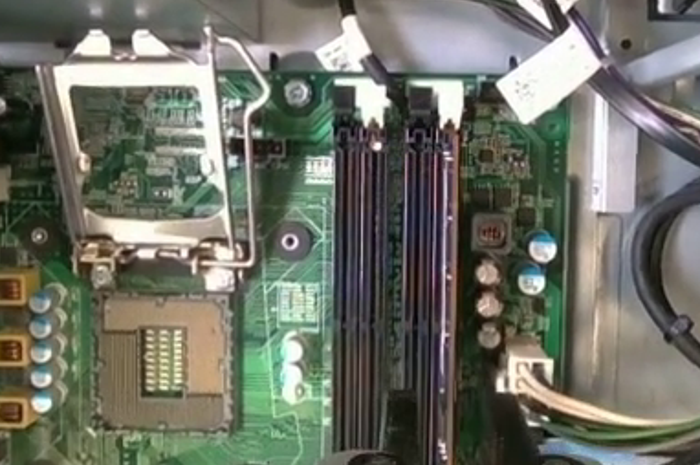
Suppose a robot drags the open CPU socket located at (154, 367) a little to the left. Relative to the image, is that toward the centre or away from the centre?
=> away from the centre
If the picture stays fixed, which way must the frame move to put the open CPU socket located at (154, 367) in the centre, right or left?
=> left
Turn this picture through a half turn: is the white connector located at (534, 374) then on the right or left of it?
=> left
